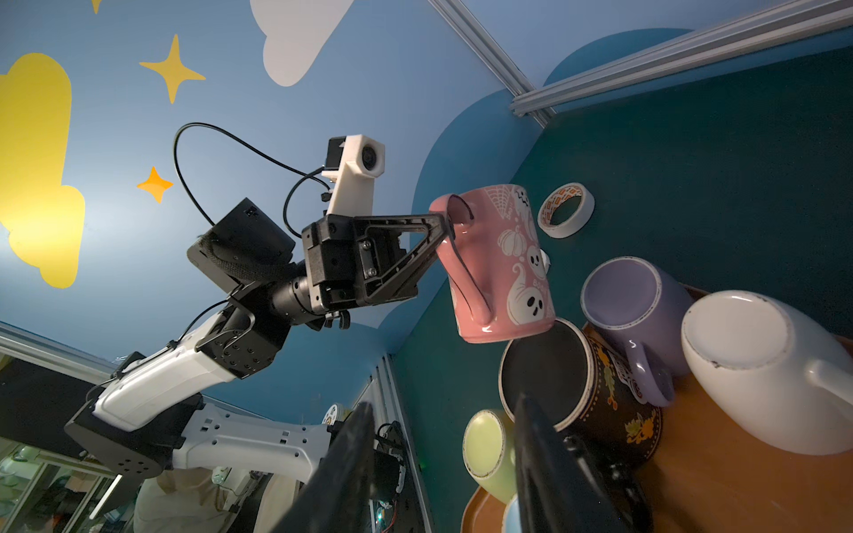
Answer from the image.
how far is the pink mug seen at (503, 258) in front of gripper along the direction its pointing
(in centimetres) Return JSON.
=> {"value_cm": 14}
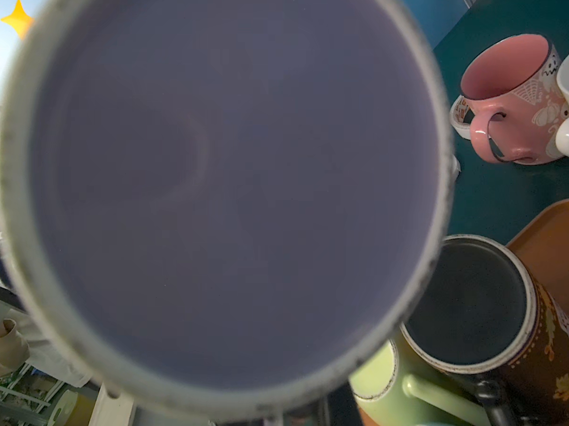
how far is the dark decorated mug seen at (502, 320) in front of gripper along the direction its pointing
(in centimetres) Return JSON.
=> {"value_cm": 9}
